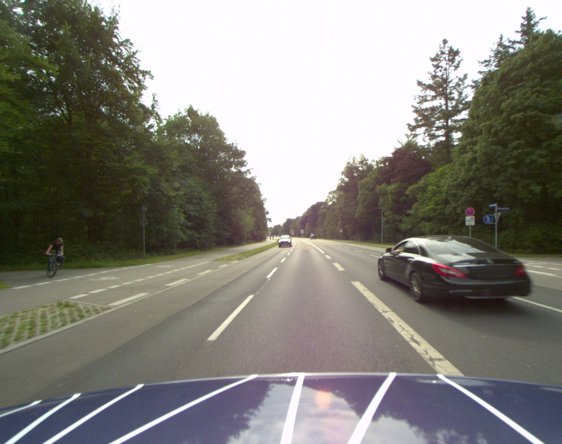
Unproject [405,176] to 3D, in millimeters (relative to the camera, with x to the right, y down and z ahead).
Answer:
(16153, -5754, 33945)

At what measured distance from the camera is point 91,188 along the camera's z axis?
24390 mm

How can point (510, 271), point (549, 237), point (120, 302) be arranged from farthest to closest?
point (549, 237), point (120, 302), point (510, 271)

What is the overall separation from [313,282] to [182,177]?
27.0 meters

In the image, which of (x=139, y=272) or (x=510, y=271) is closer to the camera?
(x=510, y=271)

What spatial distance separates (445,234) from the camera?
81.4 ft

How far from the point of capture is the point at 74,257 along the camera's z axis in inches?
716

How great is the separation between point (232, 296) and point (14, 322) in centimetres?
455

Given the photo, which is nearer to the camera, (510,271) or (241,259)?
(510,271)

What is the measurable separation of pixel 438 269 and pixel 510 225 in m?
21.8

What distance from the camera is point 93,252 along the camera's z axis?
18.7 m

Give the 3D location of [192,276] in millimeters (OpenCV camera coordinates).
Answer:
(-3888, 2473, 12284)

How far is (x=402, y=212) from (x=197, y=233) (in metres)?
25.1

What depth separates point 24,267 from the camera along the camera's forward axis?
16223 mm

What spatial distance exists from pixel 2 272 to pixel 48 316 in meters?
12.9

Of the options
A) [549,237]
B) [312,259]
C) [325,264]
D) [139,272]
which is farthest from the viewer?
[549,237]

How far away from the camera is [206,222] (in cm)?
3043

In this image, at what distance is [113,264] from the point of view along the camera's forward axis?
1770cm

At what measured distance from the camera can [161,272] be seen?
1347cm

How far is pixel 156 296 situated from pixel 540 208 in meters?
26.0

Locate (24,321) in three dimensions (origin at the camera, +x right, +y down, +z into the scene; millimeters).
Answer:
(-5508, 2168, 6187)

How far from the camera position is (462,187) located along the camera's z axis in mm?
23652

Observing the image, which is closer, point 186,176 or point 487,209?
point 487,209
